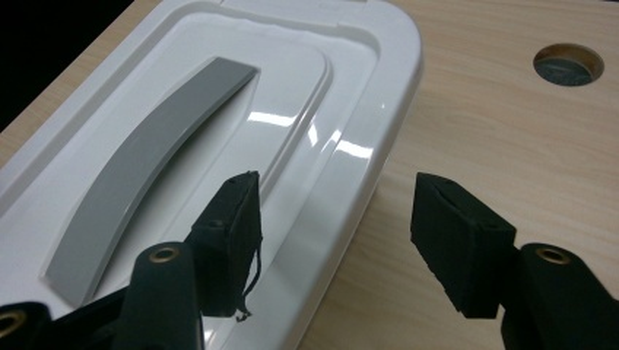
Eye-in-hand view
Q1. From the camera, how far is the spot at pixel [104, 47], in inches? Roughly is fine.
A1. The spot at pixel [104, 47] sits about 17 in away.

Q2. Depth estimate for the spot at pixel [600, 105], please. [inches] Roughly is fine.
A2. Roughly 10 in.

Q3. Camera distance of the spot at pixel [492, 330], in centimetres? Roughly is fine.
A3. The depth is 20 cm.

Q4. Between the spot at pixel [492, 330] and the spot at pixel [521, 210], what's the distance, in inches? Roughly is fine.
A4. Just about 3 in.

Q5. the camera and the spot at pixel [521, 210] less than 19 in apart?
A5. yes

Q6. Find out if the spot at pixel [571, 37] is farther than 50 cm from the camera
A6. no

